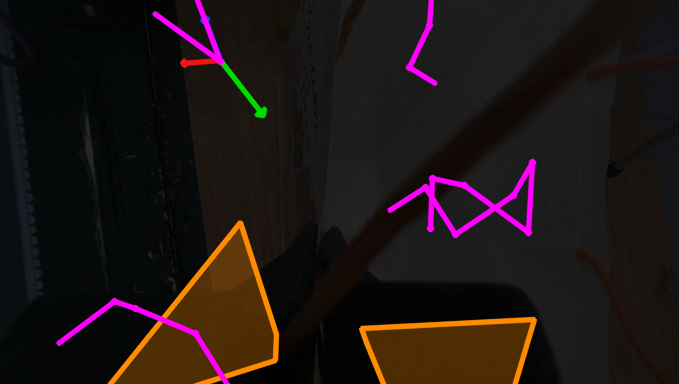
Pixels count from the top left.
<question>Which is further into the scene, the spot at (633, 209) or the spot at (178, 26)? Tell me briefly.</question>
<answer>Farther: the spot at (633, 209)</answer>
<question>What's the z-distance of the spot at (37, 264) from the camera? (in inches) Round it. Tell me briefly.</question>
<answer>Somewhere near 13 inches.</answer>
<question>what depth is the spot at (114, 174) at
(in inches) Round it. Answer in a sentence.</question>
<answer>I'd estimate 14 inches.</answer>
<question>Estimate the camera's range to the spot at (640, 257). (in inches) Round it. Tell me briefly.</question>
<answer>Approximately 21 inches.</answer>
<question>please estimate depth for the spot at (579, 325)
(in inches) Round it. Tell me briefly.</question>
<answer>Around 12 inches.</answer>
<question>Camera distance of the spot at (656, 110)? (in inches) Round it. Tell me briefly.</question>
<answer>Maybe 22 inches.</answer>
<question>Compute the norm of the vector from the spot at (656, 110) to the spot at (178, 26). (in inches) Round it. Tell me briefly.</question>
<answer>About 28 inches apart.</answer>
